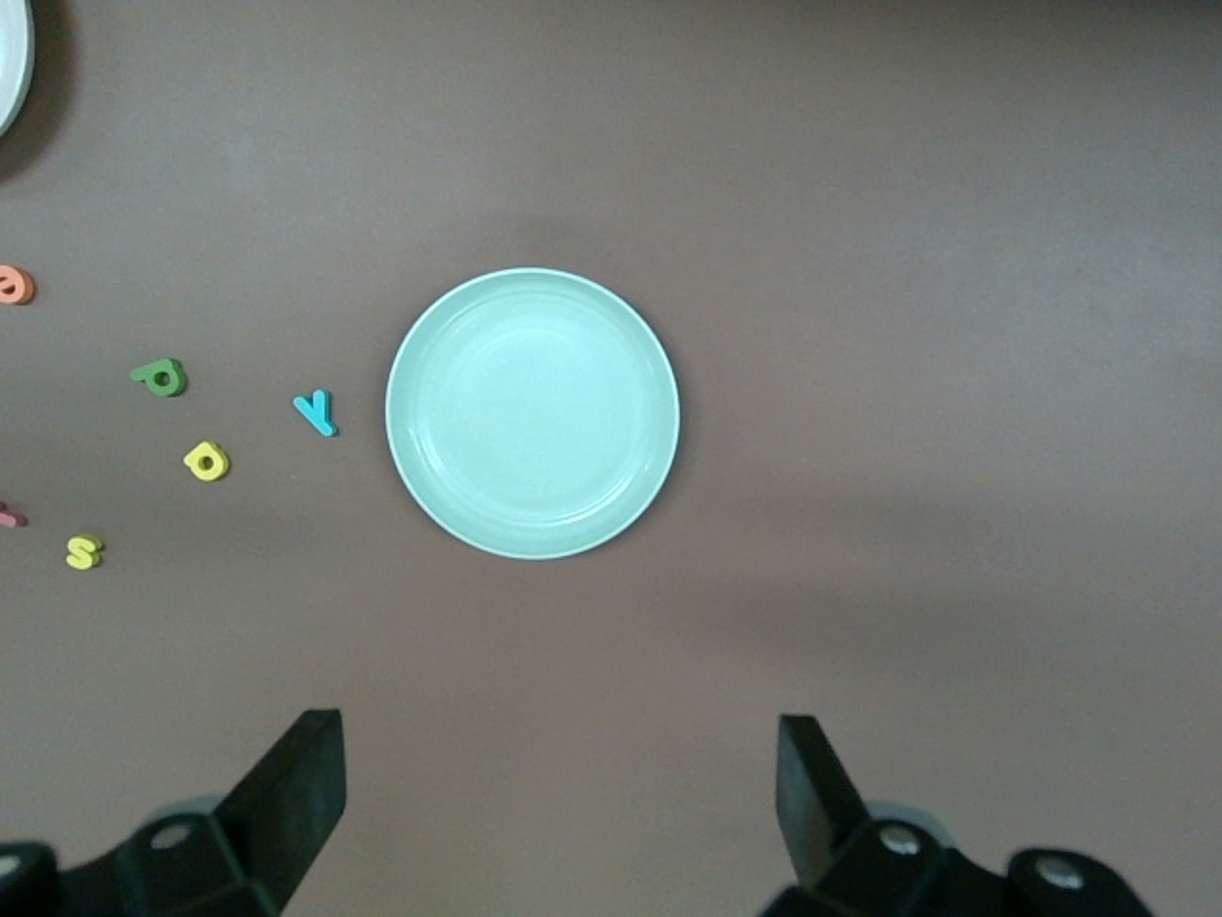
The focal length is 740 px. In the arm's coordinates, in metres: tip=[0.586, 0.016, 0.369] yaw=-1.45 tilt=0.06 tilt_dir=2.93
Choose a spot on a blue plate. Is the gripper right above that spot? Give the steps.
Blue plate: pixel (531, 396)
Where the gripper would land: (605, 458)
Offset right in the picture ≈ -0.051 m
Offset up in the picture ≈ 0.044 m
Picture right, in the arm's axes = (cos(yaw), sin(yaw)) = (cos(-1.45), sin(-1.45)) = (0.121, -0.993)
Picture up, in the arm's axes = (-sin(yaw), cos(yaw)) = (0.993, 0.121)
Move = offset right * picture right + offset up * picture up = -0.051 * (0.121, -0.993) + 0.044 * (0.993, 0.121) = (0.038, 0.056) m
Goal = tip + move = (0.586, 0.016) + (0.038, 0.056) = (0.624, 0.072) m
Distance to move = sqrt(0.038^2 + 0.056^2) = 0.068 m
Lined up (within 0.02 m)? 0.068 >= 0.02, so no
